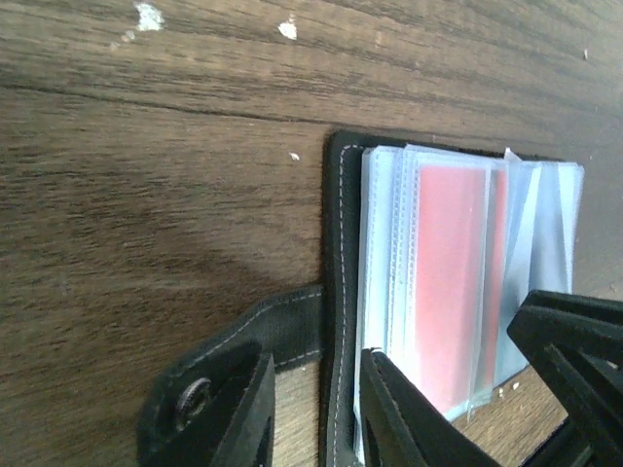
measured distance the spot at pixel (322, 110) to the card holder located at (337, 243) (centimetres): 3.6
depth reading for the spot at pixel (214, 453) (centimetres): 5.4
sensor-to-card holder located at (337, 243) distance (centimetres): 10.4
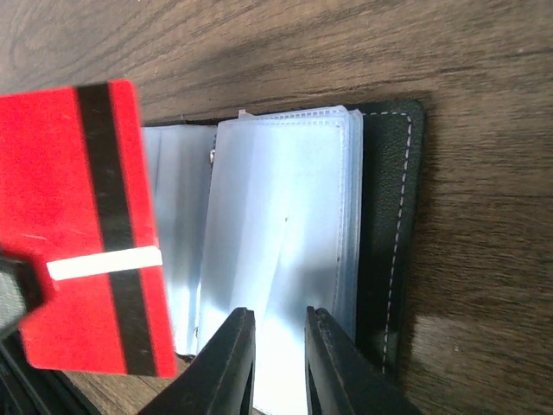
measured distance the spot at pixel (404, 381) to the dark stitched cover located at (390, 217) (centimetres): 4.4
depth reading for the spot at pixel (327, 111) (centimetres): 8.9
sensor-to-dark stitched cover located at (390, 217) distance (centimetres): 8.4
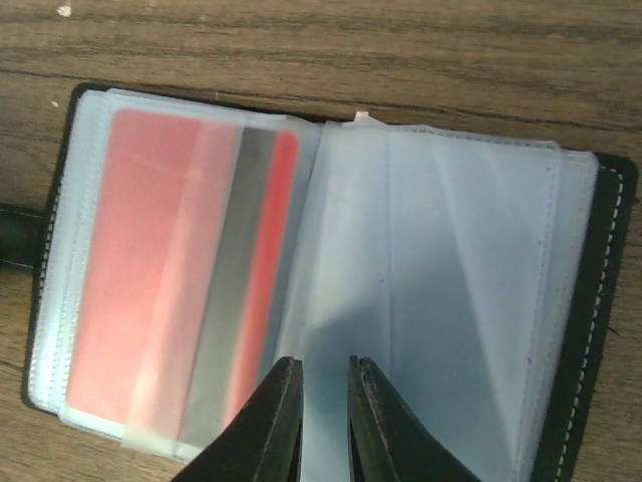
measured distance the spot at pixel (578, 344) to the spot at pixel (357, 349) (centimetres): 5.1
depth reading for the table located at (300, 40) (centimetres): 11.0
sensor-to-spot at pixel (578, 344) distance (centimetres): 8.9
